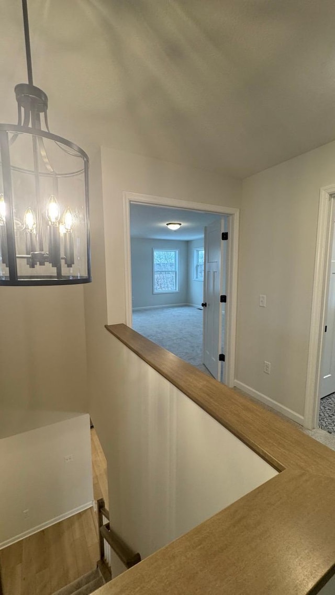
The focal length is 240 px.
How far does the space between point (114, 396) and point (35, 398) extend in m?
1.42

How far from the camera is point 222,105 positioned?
1.47m

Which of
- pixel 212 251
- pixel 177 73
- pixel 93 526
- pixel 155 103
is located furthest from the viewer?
pixel 93 526

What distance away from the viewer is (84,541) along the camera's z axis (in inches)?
145

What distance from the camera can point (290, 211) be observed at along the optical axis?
7.24ft

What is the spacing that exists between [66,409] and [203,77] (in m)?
3.47

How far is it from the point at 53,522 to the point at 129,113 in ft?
18.4

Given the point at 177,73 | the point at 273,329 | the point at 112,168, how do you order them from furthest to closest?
the point at 273,329 > the point at 112,168 > the point at 177,73

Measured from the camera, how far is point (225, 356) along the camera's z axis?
2887 millimetres

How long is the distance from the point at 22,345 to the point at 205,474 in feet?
8.16

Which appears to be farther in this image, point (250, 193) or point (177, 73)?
point (250, 193)

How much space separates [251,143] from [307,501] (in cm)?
218

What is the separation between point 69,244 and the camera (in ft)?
3.03

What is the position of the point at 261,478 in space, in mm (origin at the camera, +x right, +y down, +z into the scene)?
(280, 541, 727)

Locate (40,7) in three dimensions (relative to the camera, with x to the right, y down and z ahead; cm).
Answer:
(-48, -110, 92)

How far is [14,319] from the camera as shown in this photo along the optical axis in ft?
8.61

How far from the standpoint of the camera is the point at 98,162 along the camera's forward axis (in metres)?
2.04

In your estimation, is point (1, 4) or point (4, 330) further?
point (4, 330)

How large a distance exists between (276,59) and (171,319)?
18.9ft

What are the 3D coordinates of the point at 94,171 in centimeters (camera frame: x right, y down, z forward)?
(-64, -110, 213)

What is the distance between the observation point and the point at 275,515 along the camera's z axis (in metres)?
0.55

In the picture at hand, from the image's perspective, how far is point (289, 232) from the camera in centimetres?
223

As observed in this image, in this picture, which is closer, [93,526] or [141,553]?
[141,553]
